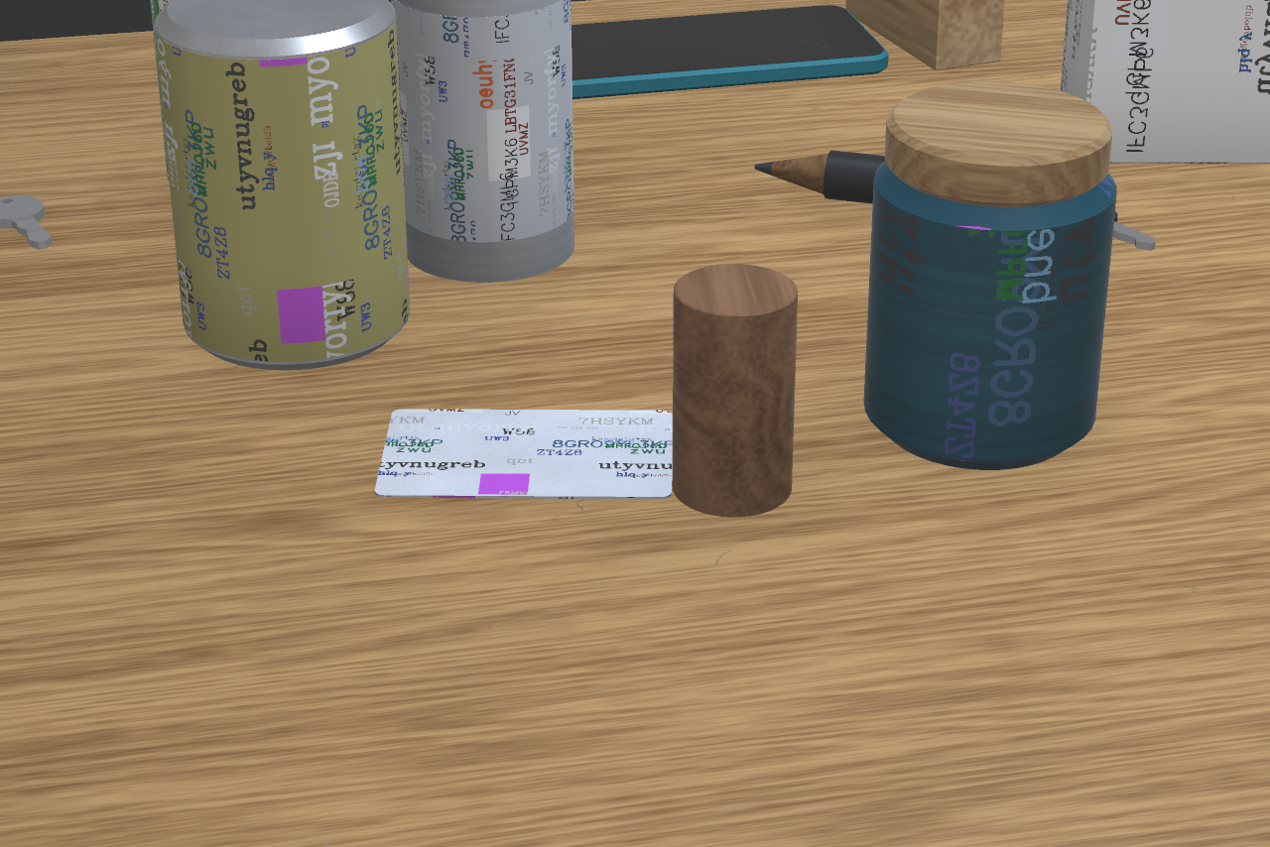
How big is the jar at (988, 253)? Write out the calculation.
Actual size ≈ 11.4 cm
Endpoints: (968, 468), (1005, 82)
Size in pixels = √((1005 - 968)² + (468 - 82)²) = 388 px
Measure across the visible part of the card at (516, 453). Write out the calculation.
Actual size ≈ 8.6 cm
Endpoints: (383, 453), (671, 454)
Size in pixels = √((671 - 383)² + (454 - 453)²) = 288 px
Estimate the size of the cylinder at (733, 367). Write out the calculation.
Actual size ≈ 7.1 cm
Endpoints: (731, 516), (736, 264)
Size in pixels = √((736 - 731)² + (516 - 264)²) = 252 px
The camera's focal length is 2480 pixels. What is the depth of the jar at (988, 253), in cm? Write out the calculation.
Distance from the camera = focal length × actual size / size in pixels = 2480 × 11.4 / 388 = 72.9 cm
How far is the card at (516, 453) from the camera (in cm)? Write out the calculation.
Distance from the camera = focal length × actual size / size in pixels = 2480 × 8.6 / 288 = 74.1 cm
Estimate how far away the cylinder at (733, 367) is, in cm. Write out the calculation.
Distance from the camera = focal length × actual size / size in pixels = 2480 × 7.1 / 252 = 69.9 cm
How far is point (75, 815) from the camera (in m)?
0.583
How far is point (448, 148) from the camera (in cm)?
82.8
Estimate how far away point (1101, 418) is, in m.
0.759
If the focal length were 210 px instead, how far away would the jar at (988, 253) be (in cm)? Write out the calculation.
Distance from the camera = focal length × actual size / size in pixels = 210 × 11.4 / 388 = 6.2 cm
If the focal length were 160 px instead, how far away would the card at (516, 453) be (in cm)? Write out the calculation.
Distance from the camera = focal length × actual size / size in pixels = 160 × 8.6 / 288 = 4.8 cm
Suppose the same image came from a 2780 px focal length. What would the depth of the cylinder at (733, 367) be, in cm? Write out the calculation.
Distance from the camera = focal length × actual size / size in pixels = 2780 × 7.1 / 252 = 78.3 cm
